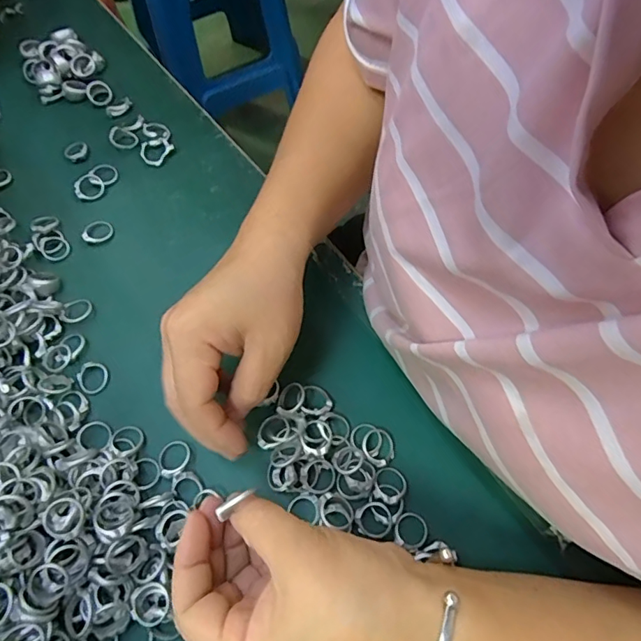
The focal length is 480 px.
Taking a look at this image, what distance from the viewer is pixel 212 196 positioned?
1.302 ft

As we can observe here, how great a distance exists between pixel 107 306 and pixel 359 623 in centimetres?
27.6

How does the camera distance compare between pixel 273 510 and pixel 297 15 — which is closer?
pixel 273 510

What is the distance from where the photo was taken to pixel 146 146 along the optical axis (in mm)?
417

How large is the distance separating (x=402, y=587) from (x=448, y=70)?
8.21 inches

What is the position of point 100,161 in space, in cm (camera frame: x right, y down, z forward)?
(-18.7, -13.5, 41.2)

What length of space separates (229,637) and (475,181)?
0.21 metres

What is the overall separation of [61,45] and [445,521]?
51.9 centimetres

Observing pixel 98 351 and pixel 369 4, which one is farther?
pixel 98 351

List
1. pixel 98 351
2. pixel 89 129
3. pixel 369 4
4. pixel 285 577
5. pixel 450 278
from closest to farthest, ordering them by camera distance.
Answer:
pixel 285 577 → pixel 450 278 → pixel 369 4 → pixel 98 351 → pixel 89 129

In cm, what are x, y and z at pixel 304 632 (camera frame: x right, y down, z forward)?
(-0.6, 12.0, 18.8)

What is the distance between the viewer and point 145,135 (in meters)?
0.42

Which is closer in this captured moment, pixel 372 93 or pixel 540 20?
pixel 540 20

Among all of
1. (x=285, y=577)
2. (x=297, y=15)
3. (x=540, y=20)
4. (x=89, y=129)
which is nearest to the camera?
(x=540, y=20)

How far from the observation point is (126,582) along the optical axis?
27.6 centimetres

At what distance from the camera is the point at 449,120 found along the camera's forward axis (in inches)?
7.71

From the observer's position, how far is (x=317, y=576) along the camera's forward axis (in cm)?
19.4

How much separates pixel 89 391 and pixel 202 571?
0.549ft

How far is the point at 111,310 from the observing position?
14.21 inches

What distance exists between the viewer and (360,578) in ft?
0.64

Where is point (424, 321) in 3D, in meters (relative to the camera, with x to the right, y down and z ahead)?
(0.054, 0.000, 0.246)

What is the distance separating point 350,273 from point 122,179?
21.2 cm

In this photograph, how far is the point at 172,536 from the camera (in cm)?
28.5
